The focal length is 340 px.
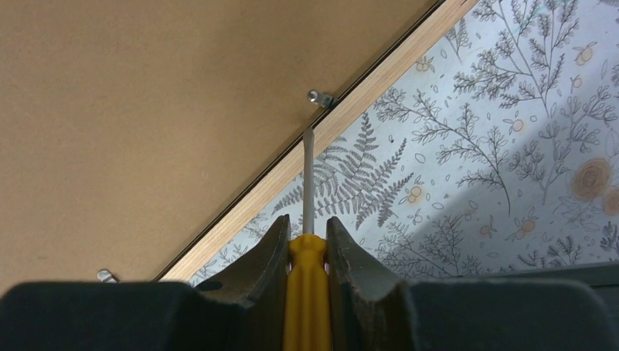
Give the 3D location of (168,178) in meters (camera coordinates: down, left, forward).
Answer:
(0.002, 0.091, 0.215)

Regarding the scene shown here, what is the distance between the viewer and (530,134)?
10.27 inches

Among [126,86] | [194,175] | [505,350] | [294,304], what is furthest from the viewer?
[194,175]

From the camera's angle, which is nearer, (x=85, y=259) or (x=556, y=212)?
(x=85, y=259)

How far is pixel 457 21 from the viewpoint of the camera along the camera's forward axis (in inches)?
8.38

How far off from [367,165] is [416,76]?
69 millimetres

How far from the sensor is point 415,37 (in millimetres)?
210

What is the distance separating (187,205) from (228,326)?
0.629 feet

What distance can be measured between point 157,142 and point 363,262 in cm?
16.6

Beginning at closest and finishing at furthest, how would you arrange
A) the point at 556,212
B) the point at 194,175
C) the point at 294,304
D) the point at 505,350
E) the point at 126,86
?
the point at 505,350 < the point at 294,304 < the point at 126,86 < the point at 194,175 < the point at 556,212

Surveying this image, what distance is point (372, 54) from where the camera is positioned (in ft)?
0.703

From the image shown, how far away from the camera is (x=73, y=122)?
0.195 meters

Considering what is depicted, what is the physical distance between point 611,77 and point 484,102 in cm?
10.8

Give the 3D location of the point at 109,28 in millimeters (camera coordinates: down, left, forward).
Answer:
(-80, 110, 183)

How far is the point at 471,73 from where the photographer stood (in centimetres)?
23.7

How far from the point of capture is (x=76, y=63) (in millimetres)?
186

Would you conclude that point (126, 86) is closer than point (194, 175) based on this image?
Yes

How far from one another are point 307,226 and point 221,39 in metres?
0.124

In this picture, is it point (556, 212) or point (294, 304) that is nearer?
point (294, 304)

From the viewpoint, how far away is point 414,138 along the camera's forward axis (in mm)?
245

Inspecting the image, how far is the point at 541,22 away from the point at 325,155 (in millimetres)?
178

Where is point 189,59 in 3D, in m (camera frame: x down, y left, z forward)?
(-0.067, 0.070, 0.195)

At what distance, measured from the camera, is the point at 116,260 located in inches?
8.89
